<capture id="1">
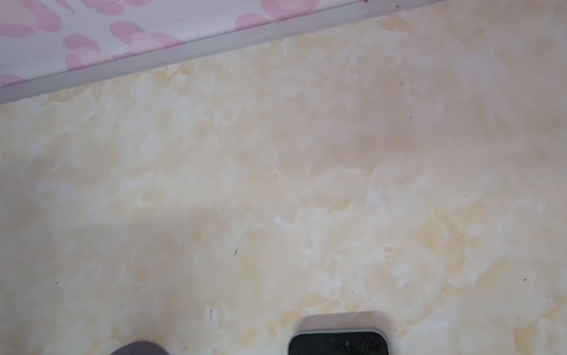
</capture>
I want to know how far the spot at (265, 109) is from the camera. Its depth is about 27.8 centimetres.
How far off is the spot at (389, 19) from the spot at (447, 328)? Estimated: 22.8 centimetres.
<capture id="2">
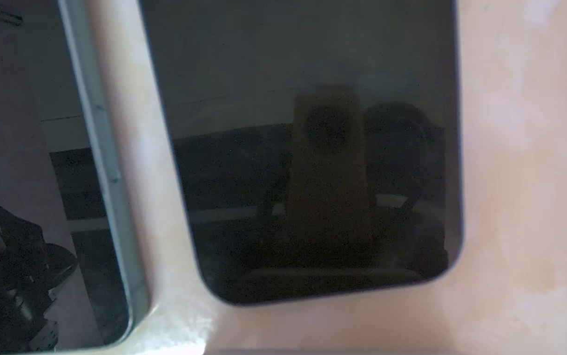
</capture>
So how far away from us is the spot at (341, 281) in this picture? Approximately 7.0 centimetres.
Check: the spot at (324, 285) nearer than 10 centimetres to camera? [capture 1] No
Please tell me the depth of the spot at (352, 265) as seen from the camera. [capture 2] Roughly 6.9 centimetres from the viewpoint.
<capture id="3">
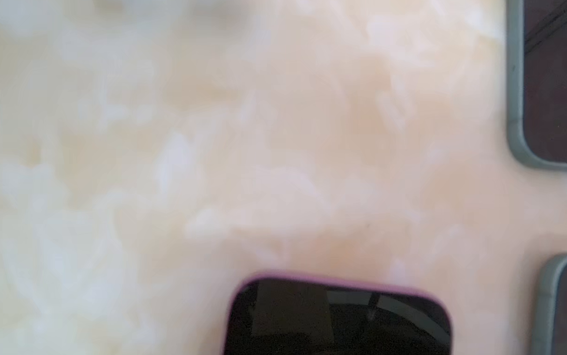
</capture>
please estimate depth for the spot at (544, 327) Depth: 9.2 centimetres.
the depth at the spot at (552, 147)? About 10.3 centimetres.
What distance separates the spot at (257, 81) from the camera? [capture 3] About 11.6 centimetres.
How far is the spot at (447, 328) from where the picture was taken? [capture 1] That's 18.9 centimetres.
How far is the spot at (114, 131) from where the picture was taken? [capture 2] 7.9 centimetres, roughly.
